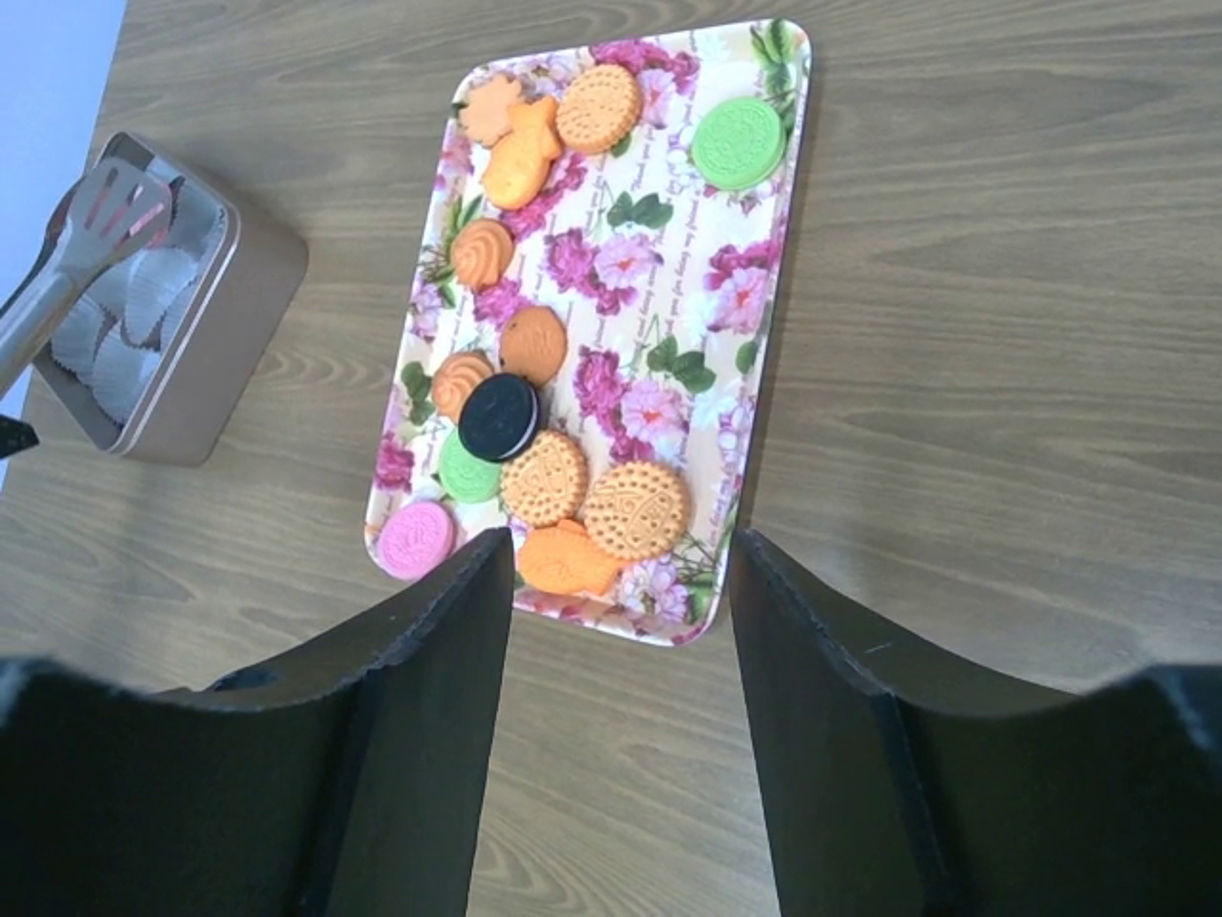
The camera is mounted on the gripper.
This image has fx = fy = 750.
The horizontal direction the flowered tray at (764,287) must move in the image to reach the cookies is left.
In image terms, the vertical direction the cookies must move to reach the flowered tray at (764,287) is up.
